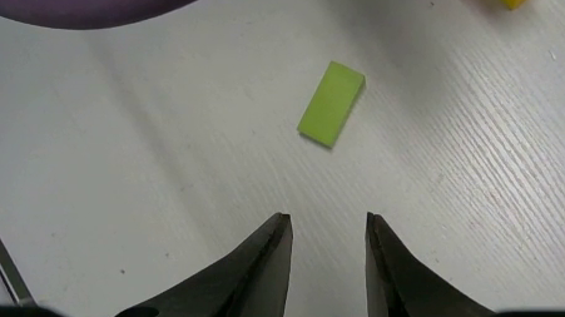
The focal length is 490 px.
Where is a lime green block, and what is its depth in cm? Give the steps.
Location: (327, 113)
Opposite edges: (313, 140), (349, 68)
Size in the image = sqrt((349 - 313)^2 + (140 - 68)^2) = 80 px
Real size: about 5.1 cm
Distance from the camera = focal length * real size / size in the image = 490 * 5.1 / 80 = 31.2 cm
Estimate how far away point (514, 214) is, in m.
0.300
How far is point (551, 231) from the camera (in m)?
0.296
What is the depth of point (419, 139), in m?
0.313
